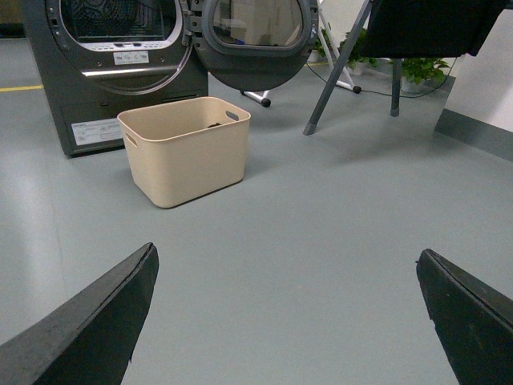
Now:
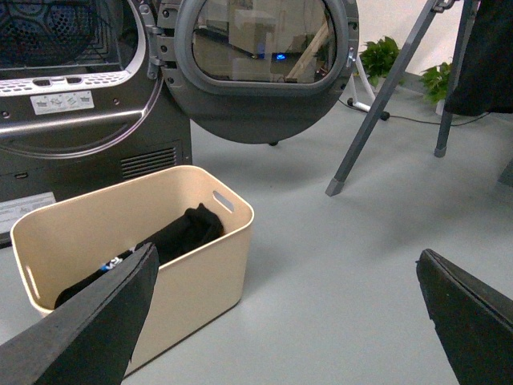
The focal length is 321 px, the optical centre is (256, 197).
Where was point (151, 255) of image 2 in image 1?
on the gripper
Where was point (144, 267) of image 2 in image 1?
on the gripper
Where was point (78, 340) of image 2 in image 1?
on the gripper
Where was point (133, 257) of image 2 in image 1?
on the gripper
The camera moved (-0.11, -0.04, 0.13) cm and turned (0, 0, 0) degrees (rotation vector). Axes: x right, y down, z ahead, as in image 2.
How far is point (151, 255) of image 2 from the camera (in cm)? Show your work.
In image 1: it moves with the camera, so can't triangulate
Depth by eye ≈ 9.5 cm
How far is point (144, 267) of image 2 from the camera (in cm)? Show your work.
In image 1: it moves with the camera, so can't triangulate
Depth by eye ≈ 8.9 cm
